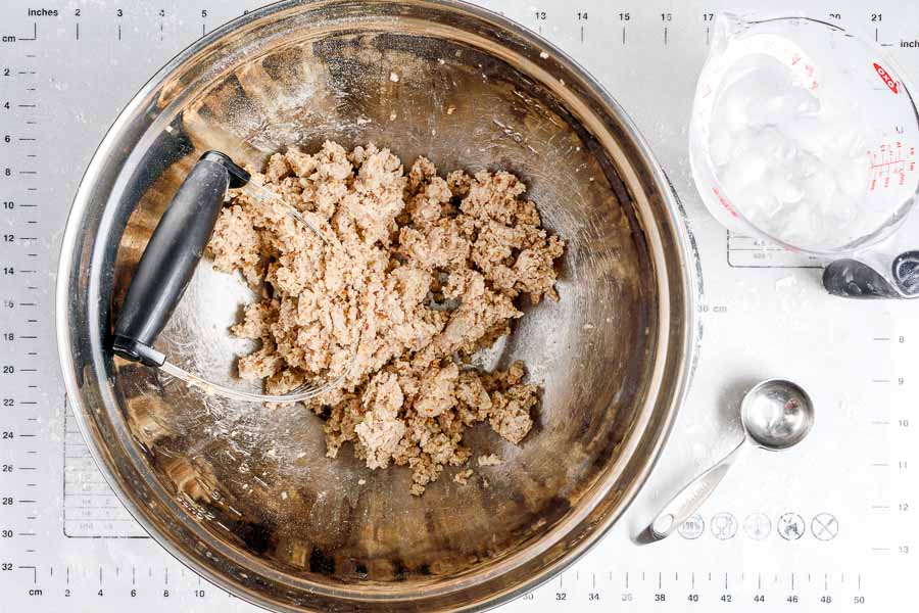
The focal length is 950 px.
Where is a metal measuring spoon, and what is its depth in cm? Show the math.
Pixel: (763, 430)
Edges: (648, 538), (802, 389)
Size in pixels = √((802 − 648)² + (538 − 389)²) = 214 px
Physical size ≈ 12.7 cm
Distance = focal length × physical size / size in pixels = 950 × 12.7 / 214 = 56.4 cm
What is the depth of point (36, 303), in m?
0.582
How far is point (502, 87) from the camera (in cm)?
50.3
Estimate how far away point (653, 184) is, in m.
0.469
